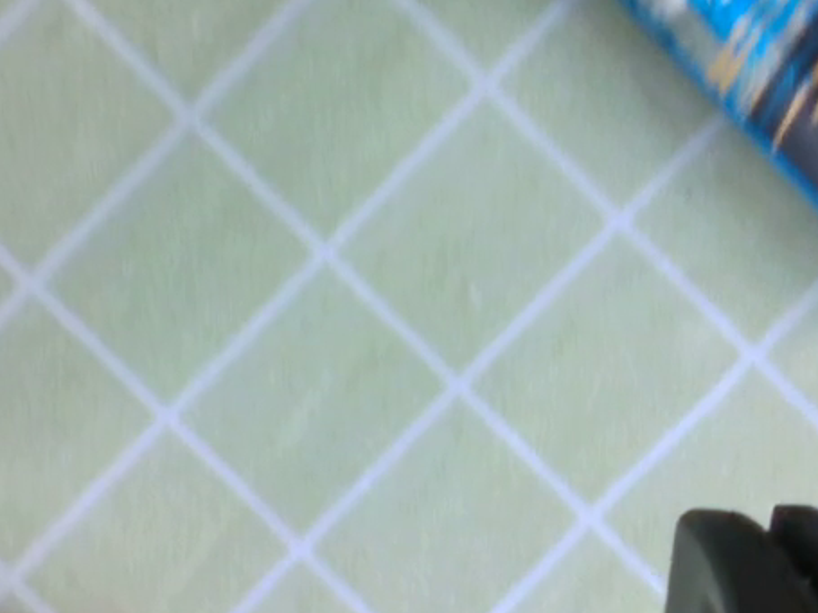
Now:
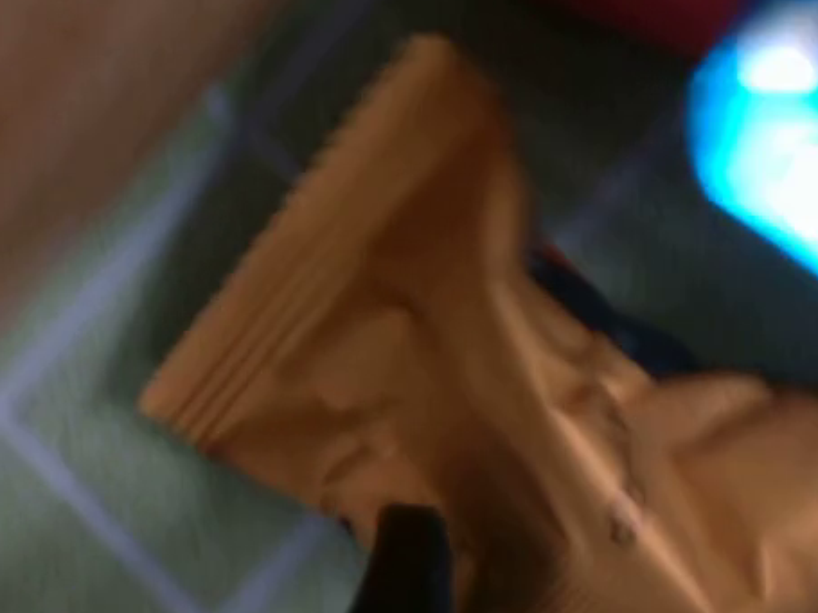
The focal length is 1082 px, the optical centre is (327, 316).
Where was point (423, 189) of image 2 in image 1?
out of view
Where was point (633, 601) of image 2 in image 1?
out of view
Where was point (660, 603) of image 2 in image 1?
out of view
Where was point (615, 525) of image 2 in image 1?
out of view
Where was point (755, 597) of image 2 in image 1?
out of view
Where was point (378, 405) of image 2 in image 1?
out of view
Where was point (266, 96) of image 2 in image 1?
out of view
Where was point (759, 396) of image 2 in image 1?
out of view
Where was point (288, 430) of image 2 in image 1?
out of view
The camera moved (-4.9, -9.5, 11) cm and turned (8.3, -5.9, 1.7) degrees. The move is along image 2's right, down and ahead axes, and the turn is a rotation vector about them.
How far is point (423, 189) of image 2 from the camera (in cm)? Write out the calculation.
Same point in image 1: out of view, so can't triangulate
Depth ~ 13.5 cm
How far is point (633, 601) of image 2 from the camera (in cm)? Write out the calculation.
Same point in image 1: out of view, so can't triangulate
Depth ~ 12.2 cm
